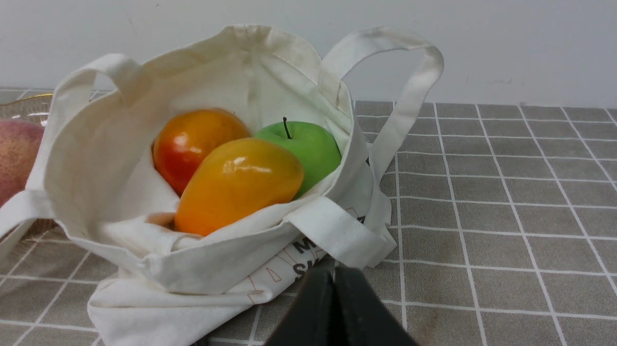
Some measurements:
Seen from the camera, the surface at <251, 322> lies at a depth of 0.309 m.
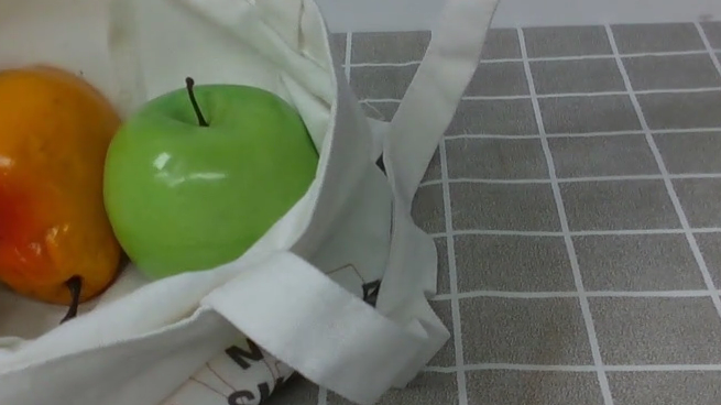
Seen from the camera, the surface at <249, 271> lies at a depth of 0.268 m.
